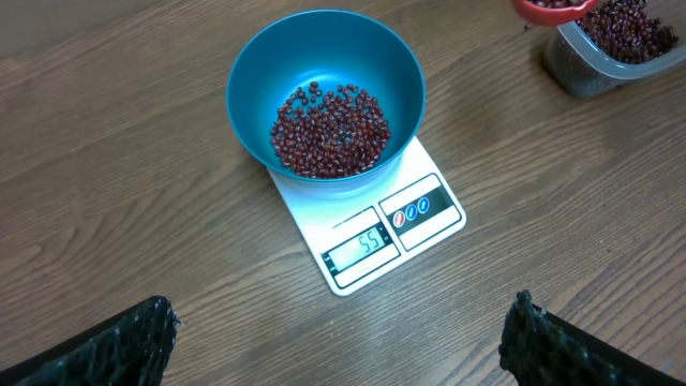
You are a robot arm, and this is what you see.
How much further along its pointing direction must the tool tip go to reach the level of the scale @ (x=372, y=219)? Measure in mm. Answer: I'd say 226 mm.
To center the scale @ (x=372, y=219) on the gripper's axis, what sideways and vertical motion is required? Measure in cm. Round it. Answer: Aligning the claw with the scale @ (x=372, y=219) in the gripper's own frame takes 3 cm to the right and 10 cm down.
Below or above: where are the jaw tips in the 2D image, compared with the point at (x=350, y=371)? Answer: The jaw tips appear above the point at (x=350, y=371) in the 2D image.
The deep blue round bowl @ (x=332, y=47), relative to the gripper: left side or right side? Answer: It's left for the deep blue round bowl @ (x=332, y=47).
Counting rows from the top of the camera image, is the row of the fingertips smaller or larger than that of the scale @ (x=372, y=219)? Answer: The row number is larger for the fingertips.
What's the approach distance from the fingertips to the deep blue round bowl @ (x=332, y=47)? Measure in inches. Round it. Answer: The deep blue round bowl @ (x=332, y=47): 12 in.
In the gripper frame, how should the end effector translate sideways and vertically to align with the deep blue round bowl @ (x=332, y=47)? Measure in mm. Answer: Aligning the claw with the deep blue round bowl @ (x=332, y=47) in the gripper's own frame takes 12 mm to the left and 50 mm up.
